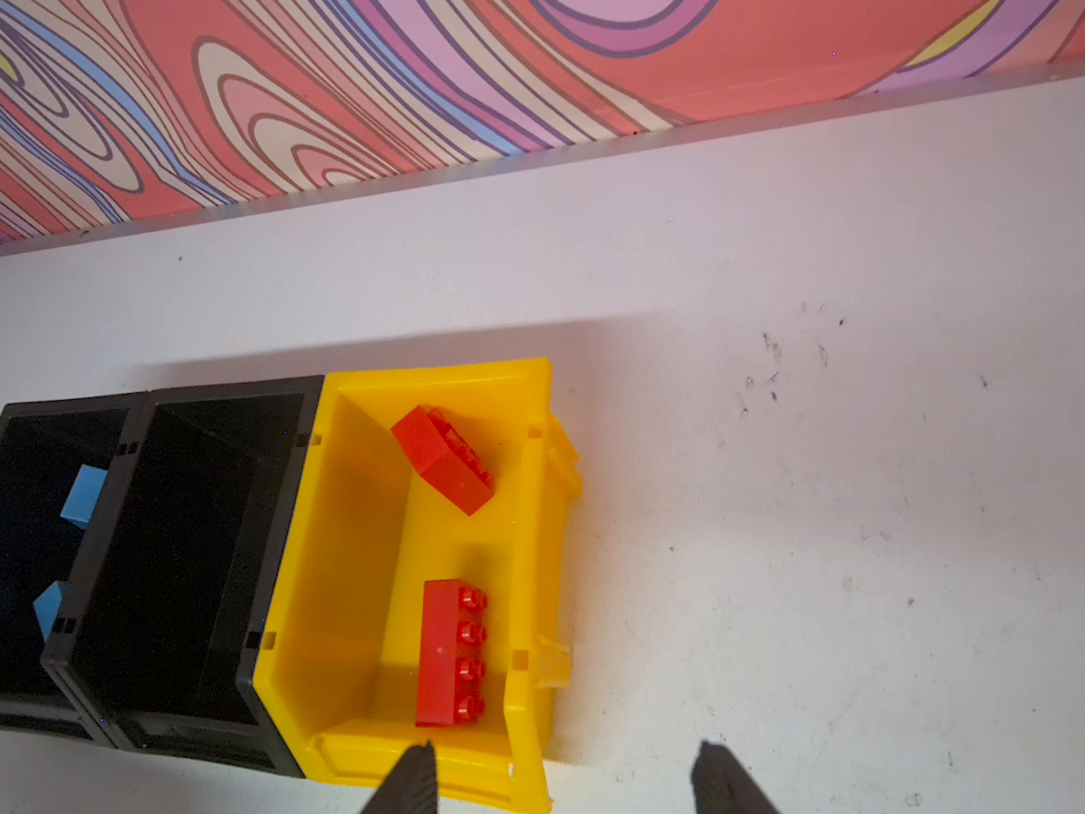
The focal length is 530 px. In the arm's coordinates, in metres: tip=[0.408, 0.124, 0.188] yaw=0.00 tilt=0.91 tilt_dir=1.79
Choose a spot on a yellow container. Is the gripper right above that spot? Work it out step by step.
Yellow container: pixel (355, 576)
Spot straight below the gripper: (653, 741)
Error right in the image ≈ -0.142 m
Error up in the image ≈ 0.074 m
Image right, in the arm's axes = (cos(yaw), sin(yaw)) = (cos(0.00), sin(0.00)) = (1.000, 0.000)
Image up, in the arm's axes = (-sin(yaw), cos(yaw)) = (0.000, 1.000)
Move = error right × image right + error up × image up = -0.142 × (1.000, 0.000) + 0.074 × (0.000, 1.000) = (-0.142, 0.074) m
Target = tip + move = (0.408, 0.124) + (-0.142, 0.074) = (0.266, 0.198) m
Length of the move = √((-0.142)² + 0.074²) = 0.160 m
Lined up (within 0.02 m)? 0.160 ≥ 0.02, so no
